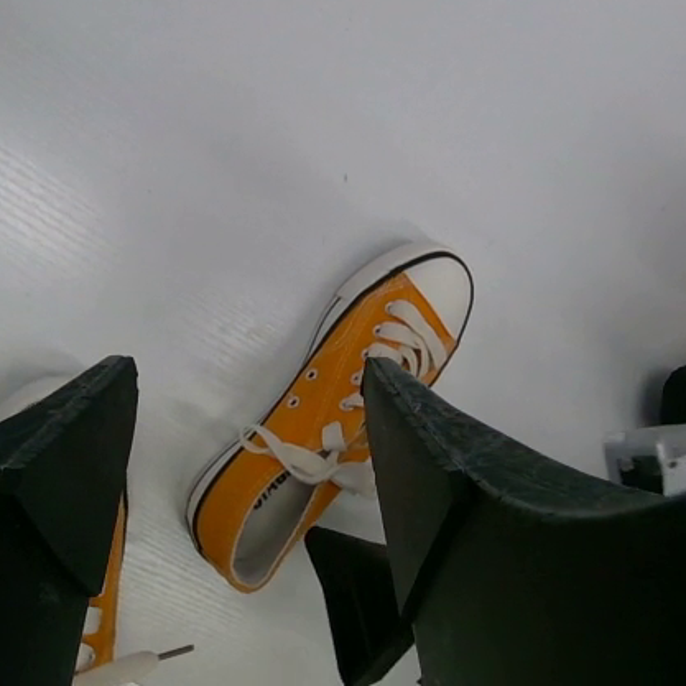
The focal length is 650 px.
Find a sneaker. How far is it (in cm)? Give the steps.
Location: (403, 311)
Endpoints: (220, 572), (457, 258)
Size in the image = √((457 - 220)² + (572 - 258)²) = 393 px
Physical size ≈ 23.7 cm
Depth = focal length × physical size / size in the image = 650 × 23.7 / 393 = 39.2 cm
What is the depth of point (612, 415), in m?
0.521
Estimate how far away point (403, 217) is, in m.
0.446
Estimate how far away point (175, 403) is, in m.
0.389
